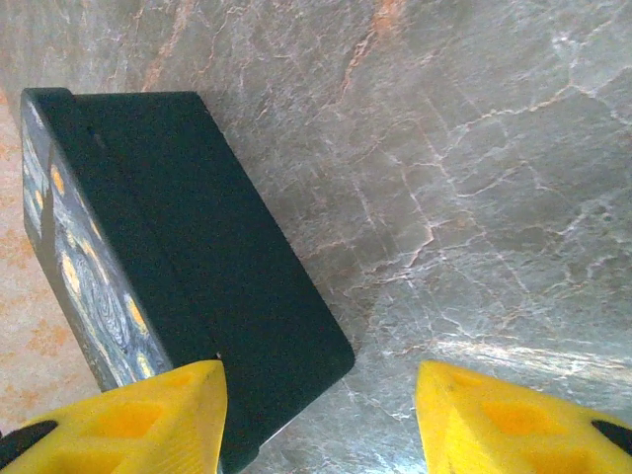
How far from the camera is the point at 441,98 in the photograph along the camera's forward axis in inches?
4.68

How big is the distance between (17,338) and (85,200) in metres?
0.572

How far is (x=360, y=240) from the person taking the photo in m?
0.157

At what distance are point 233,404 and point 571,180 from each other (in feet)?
0.421

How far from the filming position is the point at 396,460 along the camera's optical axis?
181 mm

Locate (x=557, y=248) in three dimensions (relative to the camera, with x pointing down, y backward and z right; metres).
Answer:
(0.004, -0.109, 0.068)

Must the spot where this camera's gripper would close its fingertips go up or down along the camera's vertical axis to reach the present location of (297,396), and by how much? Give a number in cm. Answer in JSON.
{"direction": "down", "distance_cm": 3.0}

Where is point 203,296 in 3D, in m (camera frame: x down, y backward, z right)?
(0.025, -0.151, -0.045)

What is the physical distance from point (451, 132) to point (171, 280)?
0.112 m

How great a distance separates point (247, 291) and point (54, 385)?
60.8 cm

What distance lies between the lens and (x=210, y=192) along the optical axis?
6.95 inches

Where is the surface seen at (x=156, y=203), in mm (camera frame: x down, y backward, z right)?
(-12, -158, -67)

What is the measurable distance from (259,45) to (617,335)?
0.164 m

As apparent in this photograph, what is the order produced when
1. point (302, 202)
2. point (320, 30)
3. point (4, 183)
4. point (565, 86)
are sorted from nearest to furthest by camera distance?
1. point (565, 86)
2. point (320, 30)
3. point (302, 202)
4. point (4, 183)

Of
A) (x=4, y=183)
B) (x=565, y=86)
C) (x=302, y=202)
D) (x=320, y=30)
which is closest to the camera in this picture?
(x=565, y=86)

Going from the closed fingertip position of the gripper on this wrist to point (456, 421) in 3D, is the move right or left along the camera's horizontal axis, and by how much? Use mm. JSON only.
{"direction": "right", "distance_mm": 24}

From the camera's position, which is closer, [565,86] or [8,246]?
[565,86]

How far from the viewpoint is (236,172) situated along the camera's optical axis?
7.51 inches

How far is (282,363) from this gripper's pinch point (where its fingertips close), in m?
0.066

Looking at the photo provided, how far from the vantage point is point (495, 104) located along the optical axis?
109 mm

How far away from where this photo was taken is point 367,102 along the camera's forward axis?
0.137 meters

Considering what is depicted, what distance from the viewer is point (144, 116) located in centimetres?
17.4

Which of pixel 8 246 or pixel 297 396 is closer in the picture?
pixel 297 396

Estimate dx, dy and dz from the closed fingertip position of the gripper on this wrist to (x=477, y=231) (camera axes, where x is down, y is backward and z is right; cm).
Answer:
(-3.6, -3.0, 5.0)

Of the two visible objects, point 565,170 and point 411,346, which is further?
point 411,346

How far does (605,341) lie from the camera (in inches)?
4.22

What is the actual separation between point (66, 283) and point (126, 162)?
0.285ft
